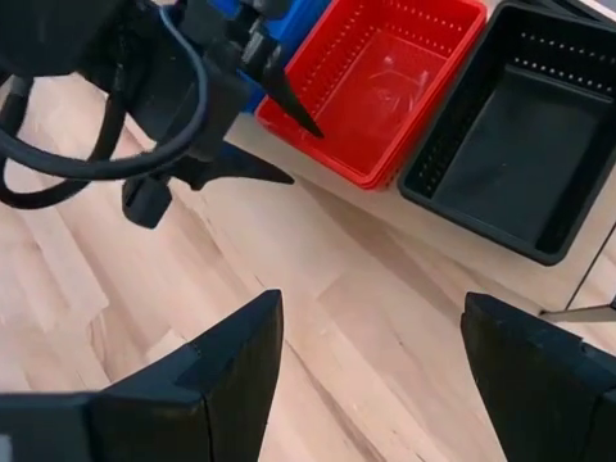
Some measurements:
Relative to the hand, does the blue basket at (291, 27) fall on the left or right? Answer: left
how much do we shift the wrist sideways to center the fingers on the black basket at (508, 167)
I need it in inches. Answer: 4.7 in right
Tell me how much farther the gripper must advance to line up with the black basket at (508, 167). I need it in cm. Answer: 22.3 cm
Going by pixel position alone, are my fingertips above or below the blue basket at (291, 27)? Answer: below
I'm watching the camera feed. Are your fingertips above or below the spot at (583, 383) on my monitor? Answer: above
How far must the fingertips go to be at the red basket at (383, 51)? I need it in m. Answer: 0.329 m
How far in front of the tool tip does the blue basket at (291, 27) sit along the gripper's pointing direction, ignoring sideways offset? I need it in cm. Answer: 29.2 cm
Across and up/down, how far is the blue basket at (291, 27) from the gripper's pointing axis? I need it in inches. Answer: 2.0 in left, 3.8 in up
